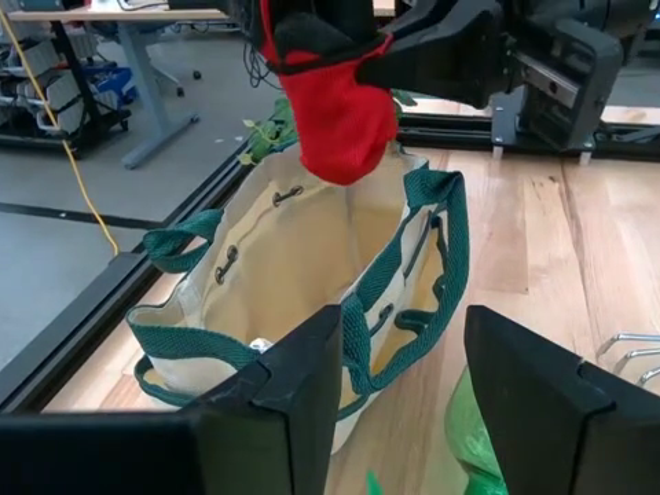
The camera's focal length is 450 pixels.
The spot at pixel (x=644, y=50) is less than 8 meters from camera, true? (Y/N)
Y
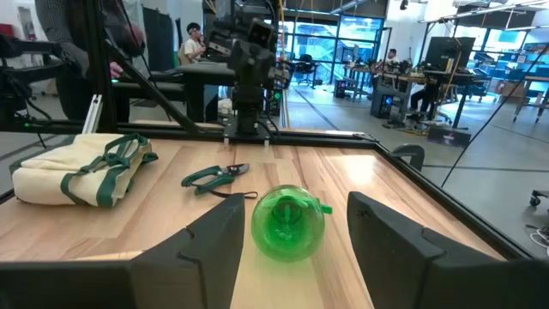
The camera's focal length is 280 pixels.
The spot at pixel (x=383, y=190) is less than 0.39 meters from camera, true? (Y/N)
N
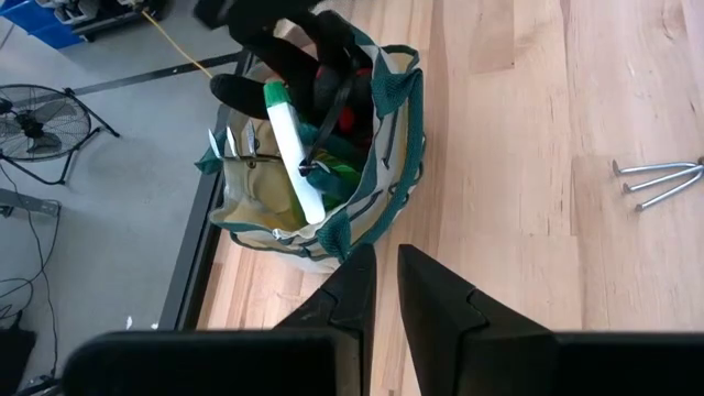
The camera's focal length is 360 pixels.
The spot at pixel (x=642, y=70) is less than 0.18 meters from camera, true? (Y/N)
N
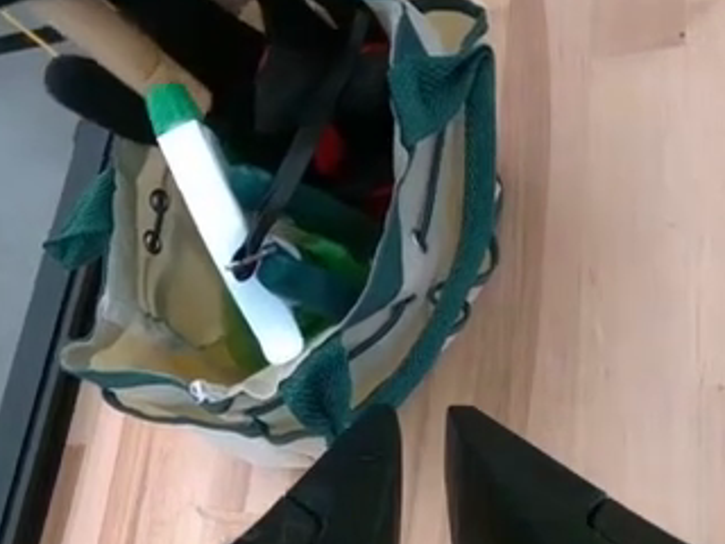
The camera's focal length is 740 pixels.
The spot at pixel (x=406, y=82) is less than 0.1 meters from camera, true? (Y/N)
N
